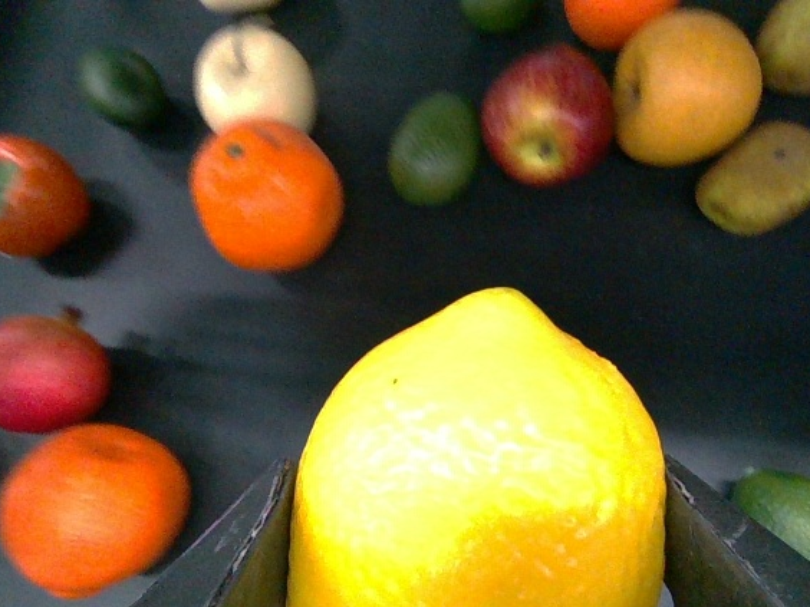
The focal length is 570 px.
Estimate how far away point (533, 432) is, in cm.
8.1
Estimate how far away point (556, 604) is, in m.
0.077
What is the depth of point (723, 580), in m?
0.076
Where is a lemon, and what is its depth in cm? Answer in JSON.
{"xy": [473, 502], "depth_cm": 7.8}
